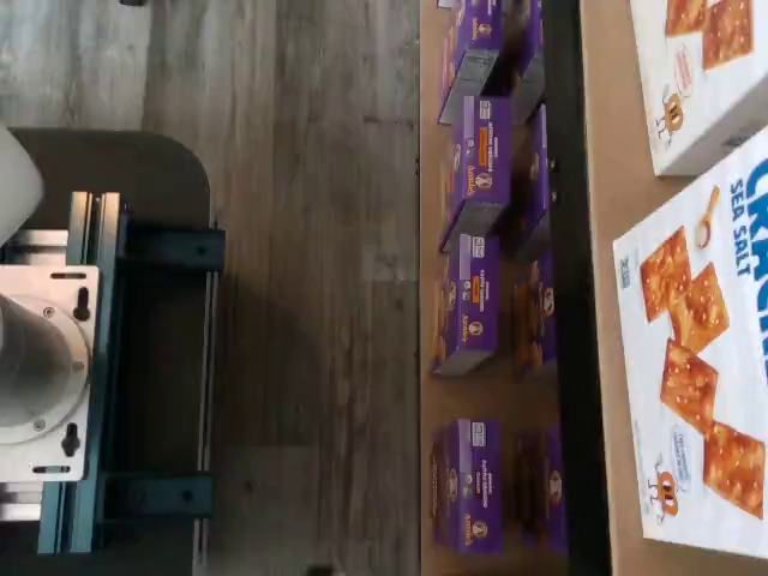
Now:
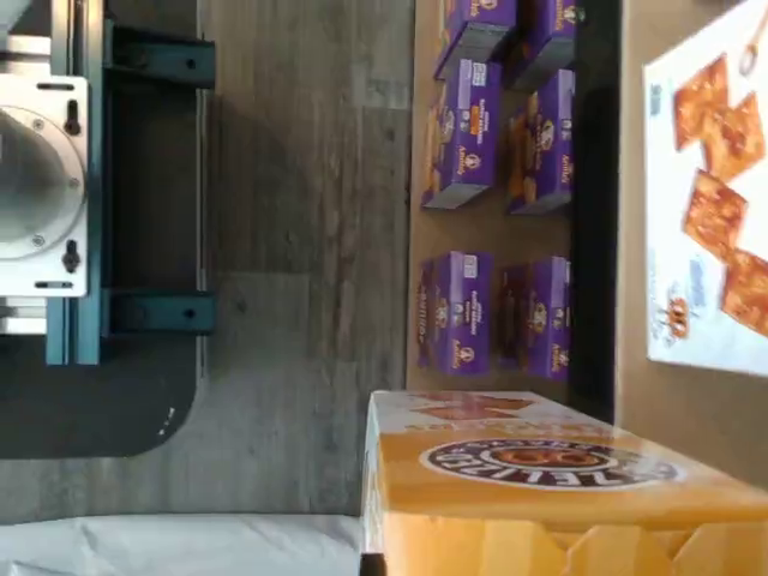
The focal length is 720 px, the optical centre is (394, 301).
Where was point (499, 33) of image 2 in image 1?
[495, 210]
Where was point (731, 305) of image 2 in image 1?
[713, 479]
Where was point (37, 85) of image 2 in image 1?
[52, 275]
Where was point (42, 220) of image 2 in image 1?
[45, 404]
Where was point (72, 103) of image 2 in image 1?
[83, 291]
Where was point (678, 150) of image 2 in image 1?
[650, 321]
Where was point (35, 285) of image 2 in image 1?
[33, 470]
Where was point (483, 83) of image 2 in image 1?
[482, 255]
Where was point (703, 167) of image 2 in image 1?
[674, 337]
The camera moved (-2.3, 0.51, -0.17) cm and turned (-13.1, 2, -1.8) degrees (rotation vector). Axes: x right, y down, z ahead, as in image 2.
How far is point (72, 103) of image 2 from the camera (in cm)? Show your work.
Same point in image 1: (83, 291)
Lens distortion: small
Without the rotation = (83, 291) rotated by (13.1, -2, 1.8) degrees = (45, 110)
Parallax in x = 45 − 72 = -27 px
Pixels from centre = 45 − 394 = -349 px
Depth = (focal length × move right − pixels from centre × move ahead) ÷ parallax = (720 × (-2.3) − (-349) × (-0.17)) ÷ (-27) = (-1656 − 59.33) ÷ (-27) = -1715.33 ÷ (-27) = 63.5 cm
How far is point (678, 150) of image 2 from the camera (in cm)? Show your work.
Same point in image 1: (650, 321)
Lens distortion: small
Without the rotation = (650, 321) rotated by (13.1, -2, 1.8) degrees = (628, 163)
Parallax in x = 628 − 678 = -50 px
Pixels from centre = 628 − 394 = 234 px
Depth = (focal length × move right − pixels from centre × move ahead) ÷ parallax = (720 × (-2.3) − 234 × (-0.17)) ÷ (-50) = (-1656 − (-39.78)) ÷ (-50) = -1616.22 ÷ (-50) = 32.3 cm
